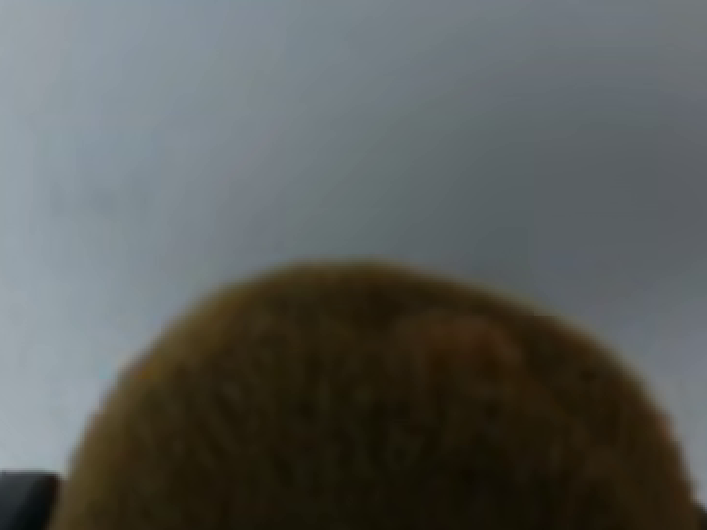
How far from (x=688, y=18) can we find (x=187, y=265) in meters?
0.073

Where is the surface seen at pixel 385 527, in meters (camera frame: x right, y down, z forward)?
(0.003, 0.023, 0.107)

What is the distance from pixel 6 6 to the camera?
14.7 cm

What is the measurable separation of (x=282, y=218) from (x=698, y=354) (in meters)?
0.062

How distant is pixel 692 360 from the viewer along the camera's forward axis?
0.563 feet

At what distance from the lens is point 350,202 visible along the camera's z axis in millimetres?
160

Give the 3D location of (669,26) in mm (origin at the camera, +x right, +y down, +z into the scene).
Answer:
(40, -31, 153)

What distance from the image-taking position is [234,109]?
0.506ft

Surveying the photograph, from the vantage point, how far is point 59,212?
0.519 ft

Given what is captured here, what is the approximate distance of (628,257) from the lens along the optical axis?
165 millimetres

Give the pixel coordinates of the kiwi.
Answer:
[373, 478]

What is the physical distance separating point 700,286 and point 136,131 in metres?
0.080

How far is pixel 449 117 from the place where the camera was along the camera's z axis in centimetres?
15.6

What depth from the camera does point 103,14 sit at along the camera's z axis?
148mm
